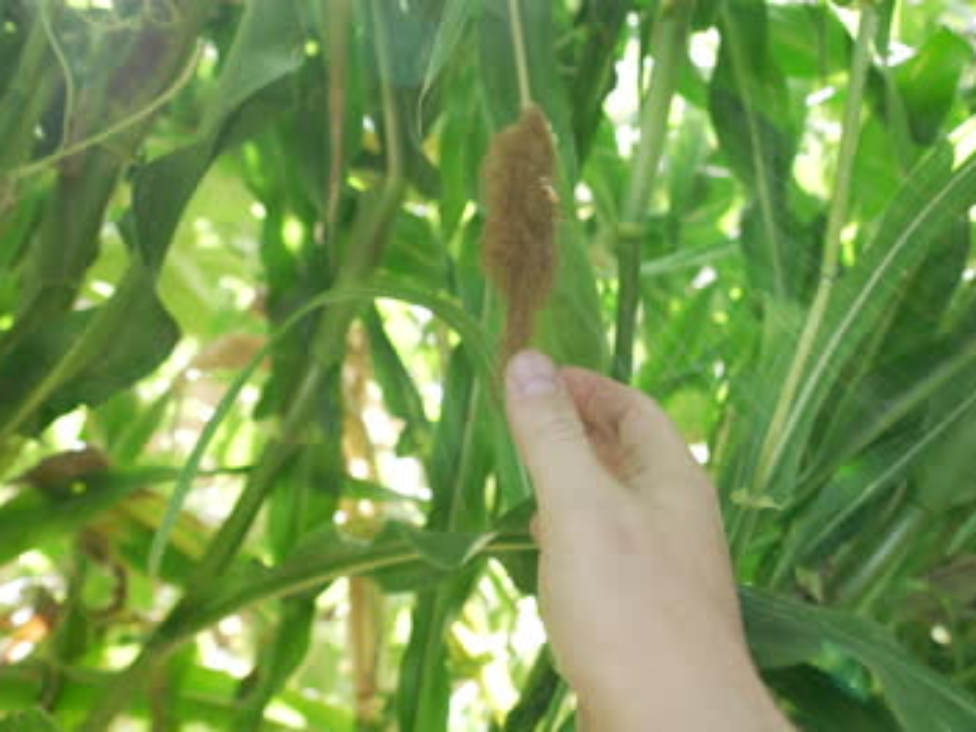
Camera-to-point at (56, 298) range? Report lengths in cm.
117.3 cm
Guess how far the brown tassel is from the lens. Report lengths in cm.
98.3 cm
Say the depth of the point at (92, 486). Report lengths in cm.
122.4 cm
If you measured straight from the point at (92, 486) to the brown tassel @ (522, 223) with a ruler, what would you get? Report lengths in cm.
39.4 cm
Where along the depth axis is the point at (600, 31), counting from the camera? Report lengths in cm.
117.7 cm
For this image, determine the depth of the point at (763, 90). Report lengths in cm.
123.0 cm
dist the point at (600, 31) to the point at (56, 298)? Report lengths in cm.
35.6 cm
